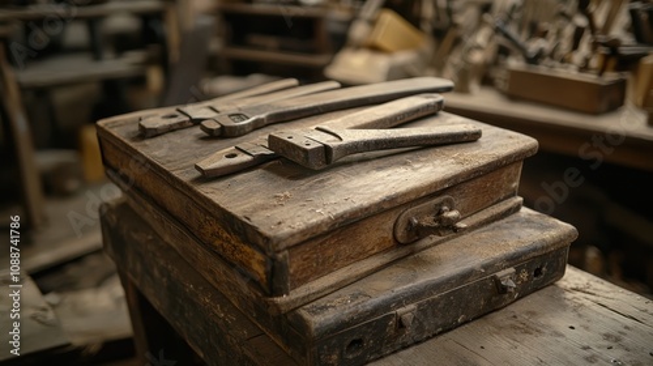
lens-to-metal latch at (x=429, y=221) distance (centimeters) ... 98.4
the wooden toolbox at (x=314, y=204) observed depth (centimeters) ... 92.1
far object the old hand tool at (x=321, y=103) vs the surface at (x=415, y=255) ... old hand tool at (x=321, y=103)
est. distance the metal latch at (x=429, y=221) to the metal handle at (x=395, y=139) (centimeters) ... 9.8
sensor-to-metal handle at (x=395, y=139) distance (centimeters) ... 101.3
the surface at (x=362, y=183) camera depth (centimeters) ... 95.9
